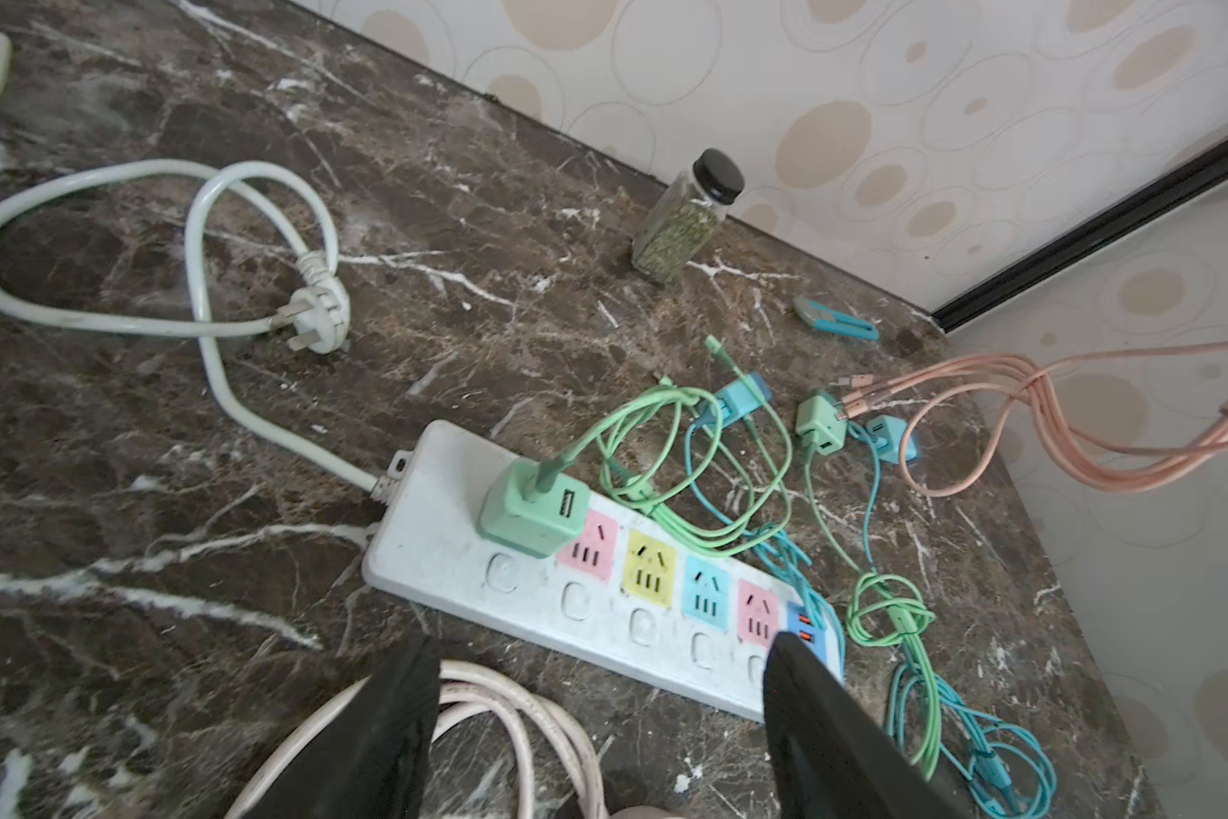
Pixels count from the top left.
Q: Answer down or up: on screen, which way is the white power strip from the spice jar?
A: Down
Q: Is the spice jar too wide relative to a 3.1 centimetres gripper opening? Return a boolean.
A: True
